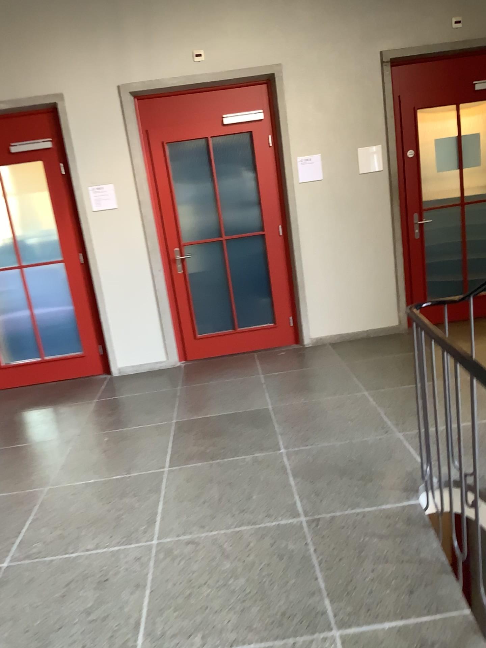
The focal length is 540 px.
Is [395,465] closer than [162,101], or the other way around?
[395,465]

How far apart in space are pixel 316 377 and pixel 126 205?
2.21 meters

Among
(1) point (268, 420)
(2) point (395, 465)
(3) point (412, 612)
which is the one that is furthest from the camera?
(1) point (268, 420)

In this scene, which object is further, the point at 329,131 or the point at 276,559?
the point at 329,131

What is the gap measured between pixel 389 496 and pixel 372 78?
11.8 feet

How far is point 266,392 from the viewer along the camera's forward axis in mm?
4109

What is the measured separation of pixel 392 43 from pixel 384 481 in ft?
12.2

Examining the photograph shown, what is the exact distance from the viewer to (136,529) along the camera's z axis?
2.59 meters

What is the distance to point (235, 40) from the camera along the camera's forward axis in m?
4.50

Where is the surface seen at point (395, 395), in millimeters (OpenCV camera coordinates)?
(1044, 504, 3738)

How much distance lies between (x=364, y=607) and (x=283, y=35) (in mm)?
4276

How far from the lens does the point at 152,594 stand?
7.05 feet

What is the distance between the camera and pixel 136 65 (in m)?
4.47

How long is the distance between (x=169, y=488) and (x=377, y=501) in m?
1.09

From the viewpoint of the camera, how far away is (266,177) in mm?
4793

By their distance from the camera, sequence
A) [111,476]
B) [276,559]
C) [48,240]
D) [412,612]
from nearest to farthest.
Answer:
[412,612]
[276,559]
[111,476]
[48,240]

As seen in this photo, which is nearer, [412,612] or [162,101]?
[412,612]

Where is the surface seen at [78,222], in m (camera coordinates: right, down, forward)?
(-1.46, -0.87, 4.76)

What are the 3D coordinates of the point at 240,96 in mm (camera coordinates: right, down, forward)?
(-30, -1945, 4652)

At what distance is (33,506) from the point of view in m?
2.93

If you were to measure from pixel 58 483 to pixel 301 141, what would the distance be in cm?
334

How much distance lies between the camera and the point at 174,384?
4.52 m

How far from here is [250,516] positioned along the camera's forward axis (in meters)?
2.58
